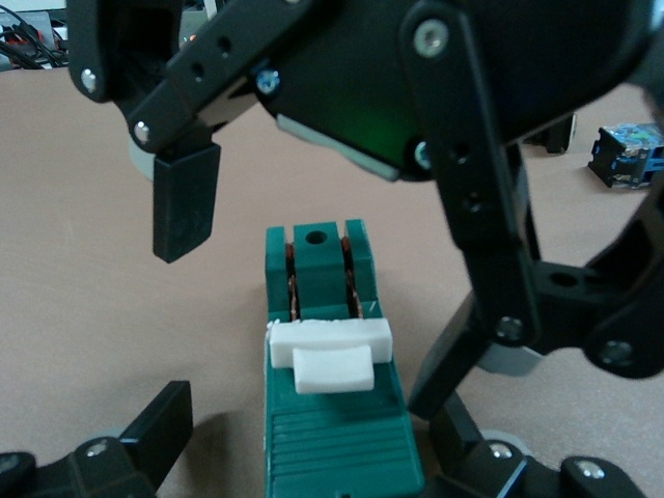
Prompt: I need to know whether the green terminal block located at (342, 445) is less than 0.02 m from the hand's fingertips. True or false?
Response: false

